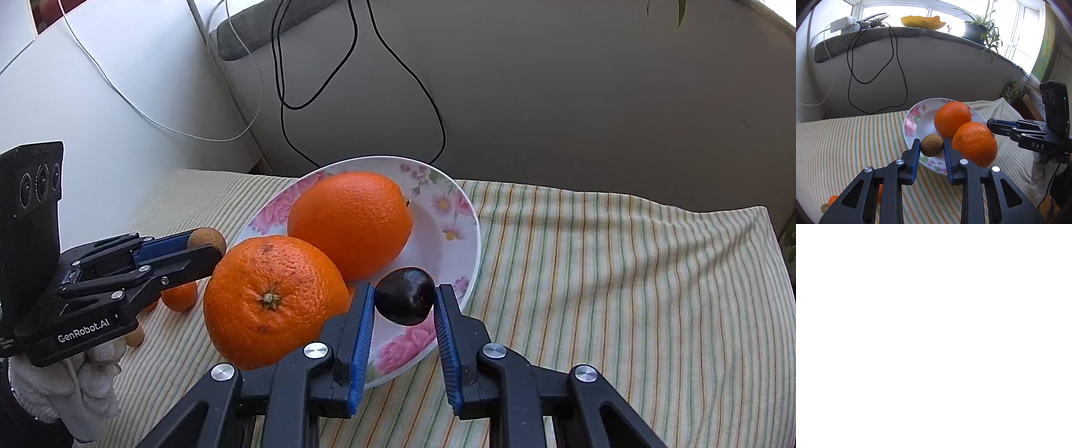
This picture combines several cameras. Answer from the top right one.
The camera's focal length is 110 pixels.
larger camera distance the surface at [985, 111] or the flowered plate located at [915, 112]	surface at [985, 111]
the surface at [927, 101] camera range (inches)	9.2
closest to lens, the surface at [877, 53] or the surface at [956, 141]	surface at [956, 141]
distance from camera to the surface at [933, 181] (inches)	5.7
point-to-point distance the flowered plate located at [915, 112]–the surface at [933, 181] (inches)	5.2
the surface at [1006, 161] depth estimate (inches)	7.2
